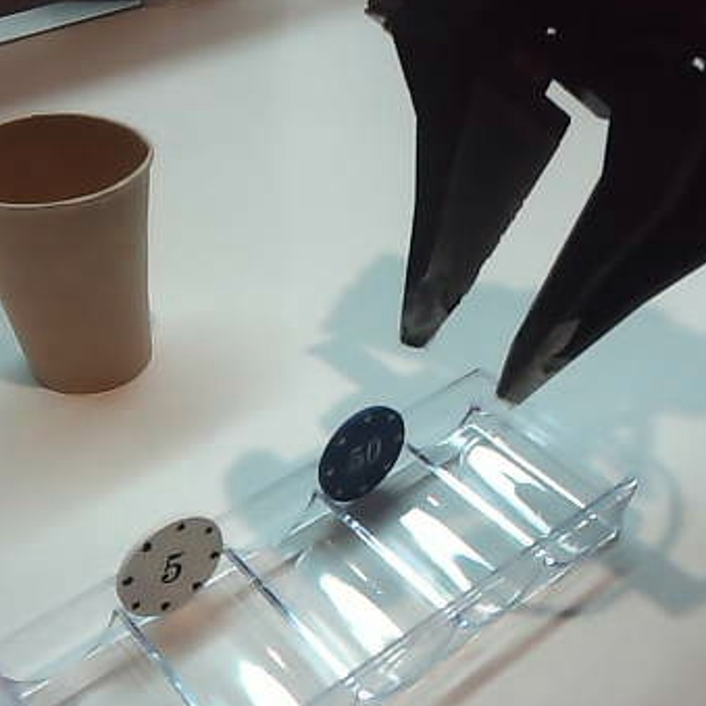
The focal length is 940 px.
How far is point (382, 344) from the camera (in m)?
0.412
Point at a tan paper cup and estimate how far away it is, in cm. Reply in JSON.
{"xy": [80, 213], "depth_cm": 32.8}
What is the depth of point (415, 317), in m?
0.255
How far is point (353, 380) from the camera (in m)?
0.394
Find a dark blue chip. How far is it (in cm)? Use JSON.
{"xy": [361, 452], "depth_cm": 32.9}
